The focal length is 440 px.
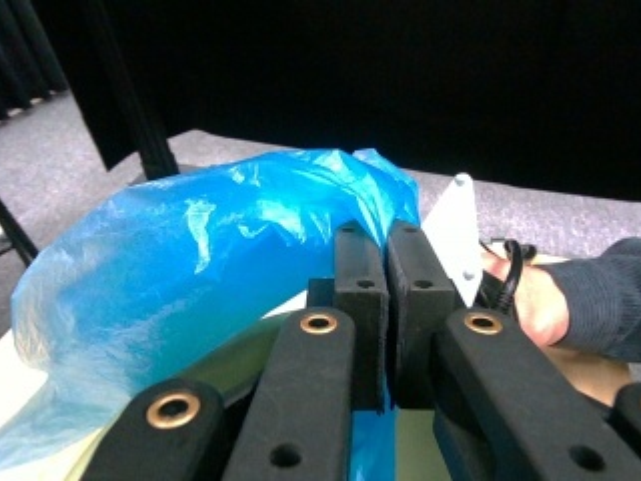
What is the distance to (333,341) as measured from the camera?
68 millimetres

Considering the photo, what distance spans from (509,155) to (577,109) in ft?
0.69

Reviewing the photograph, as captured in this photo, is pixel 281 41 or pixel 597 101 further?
pixel 281 41

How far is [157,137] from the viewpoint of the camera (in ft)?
4.77

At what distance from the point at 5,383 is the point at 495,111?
1.17 m

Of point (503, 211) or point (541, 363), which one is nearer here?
point (541, 363)

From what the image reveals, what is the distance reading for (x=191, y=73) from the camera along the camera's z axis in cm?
143.4

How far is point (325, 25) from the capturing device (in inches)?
45.71

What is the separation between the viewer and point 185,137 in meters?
1.86

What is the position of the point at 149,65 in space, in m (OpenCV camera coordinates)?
(-0.523, -0.536, 1.342)

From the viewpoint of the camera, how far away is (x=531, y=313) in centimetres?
30.2

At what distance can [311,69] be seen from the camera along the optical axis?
1274 millimetres

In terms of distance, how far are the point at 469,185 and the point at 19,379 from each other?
1.428 feet

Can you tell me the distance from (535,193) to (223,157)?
1171 mm

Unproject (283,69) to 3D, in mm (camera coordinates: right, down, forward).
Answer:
(-110, -514, 1307)

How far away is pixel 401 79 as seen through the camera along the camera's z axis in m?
1.19

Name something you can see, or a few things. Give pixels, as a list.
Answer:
- bag (199,271)

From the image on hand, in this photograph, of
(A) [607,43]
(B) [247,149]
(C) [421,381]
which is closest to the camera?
(C) [421,381]
